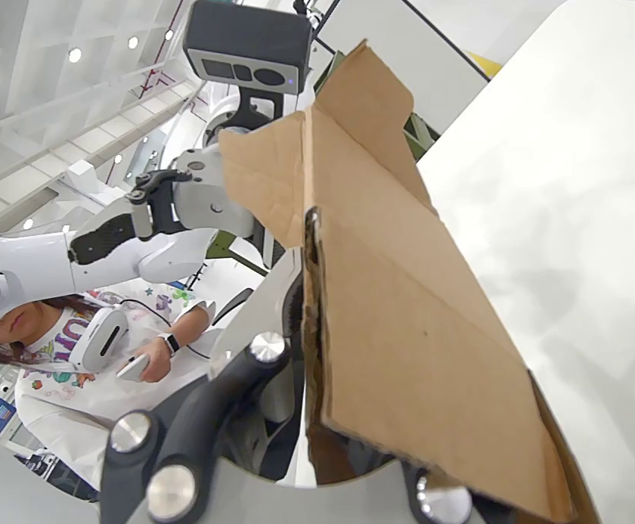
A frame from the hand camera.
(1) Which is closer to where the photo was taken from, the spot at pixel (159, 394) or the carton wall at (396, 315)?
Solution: The nearer one is the carton wall at (396, 315).
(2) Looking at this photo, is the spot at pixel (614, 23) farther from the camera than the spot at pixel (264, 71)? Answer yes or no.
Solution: Yes
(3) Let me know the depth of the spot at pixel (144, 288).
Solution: Maybe 0.967 m.
